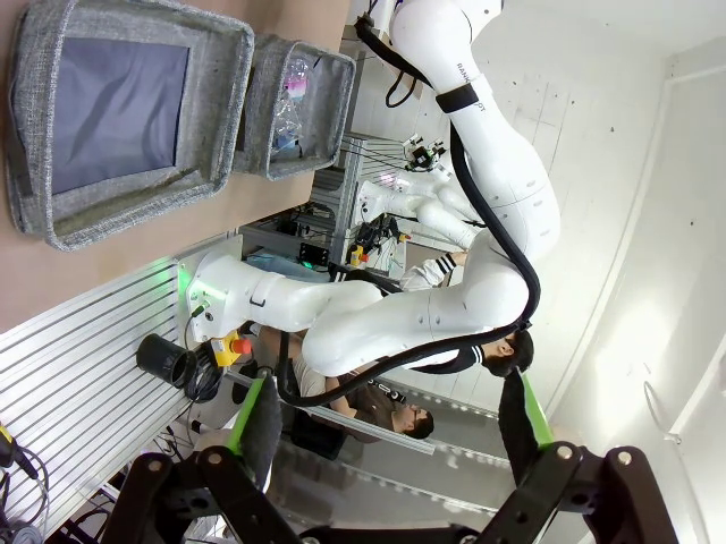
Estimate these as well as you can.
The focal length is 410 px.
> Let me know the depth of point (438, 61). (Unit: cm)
42.5 cm
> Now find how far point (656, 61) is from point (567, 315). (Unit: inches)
97.7 in
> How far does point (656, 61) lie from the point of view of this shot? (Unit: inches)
102.0 in
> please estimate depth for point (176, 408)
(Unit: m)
0.912 m
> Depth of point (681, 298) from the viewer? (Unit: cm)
198.6 cm
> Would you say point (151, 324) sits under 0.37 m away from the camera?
No
